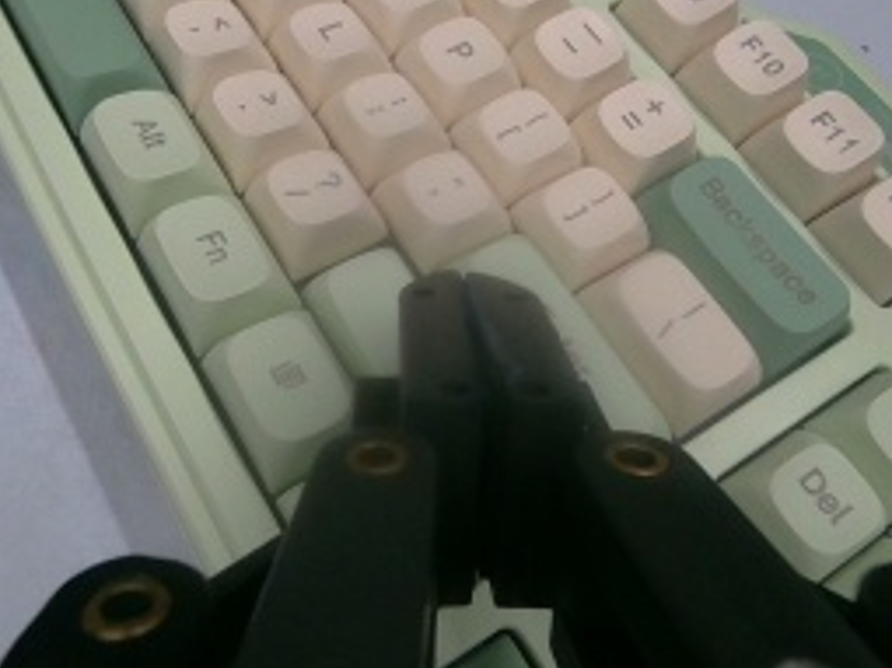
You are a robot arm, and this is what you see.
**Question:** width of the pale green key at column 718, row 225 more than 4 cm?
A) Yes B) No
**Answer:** B) No

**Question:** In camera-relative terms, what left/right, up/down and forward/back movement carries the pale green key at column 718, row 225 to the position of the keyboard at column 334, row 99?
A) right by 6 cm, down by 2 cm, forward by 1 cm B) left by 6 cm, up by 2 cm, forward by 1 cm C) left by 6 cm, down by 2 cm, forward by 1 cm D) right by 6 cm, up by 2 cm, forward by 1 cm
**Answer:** B) left by 6 cm, up by 2 cm, forward by 1 cm

